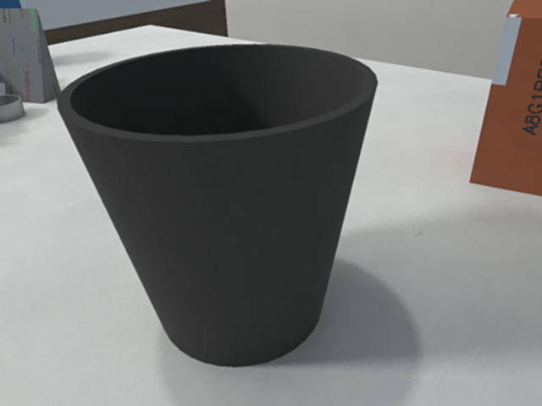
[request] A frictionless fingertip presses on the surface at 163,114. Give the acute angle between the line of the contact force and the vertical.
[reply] 81 degrees.
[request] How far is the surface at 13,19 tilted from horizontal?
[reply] 72 degrees.
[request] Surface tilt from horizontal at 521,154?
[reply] 90 degrees.
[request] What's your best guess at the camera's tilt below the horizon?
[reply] 32 degrees.
